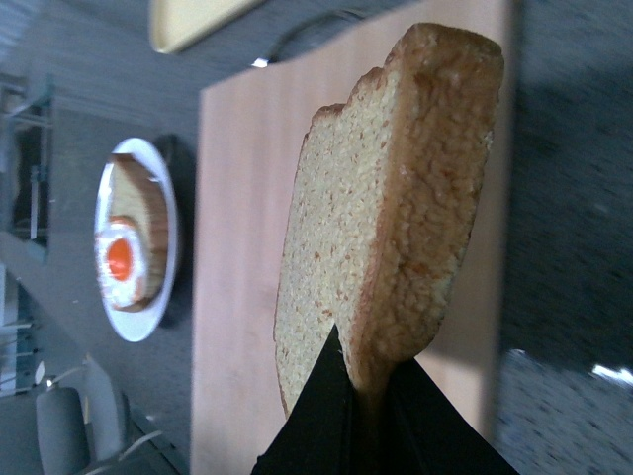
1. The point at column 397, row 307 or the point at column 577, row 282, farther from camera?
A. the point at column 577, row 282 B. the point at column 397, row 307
A
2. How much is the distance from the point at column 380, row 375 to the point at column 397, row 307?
0.014 metres
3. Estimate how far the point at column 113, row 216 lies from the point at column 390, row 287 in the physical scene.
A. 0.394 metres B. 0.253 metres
A
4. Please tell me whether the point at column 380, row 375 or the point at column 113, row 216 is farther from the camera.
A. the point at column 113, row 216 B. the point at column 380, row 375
A
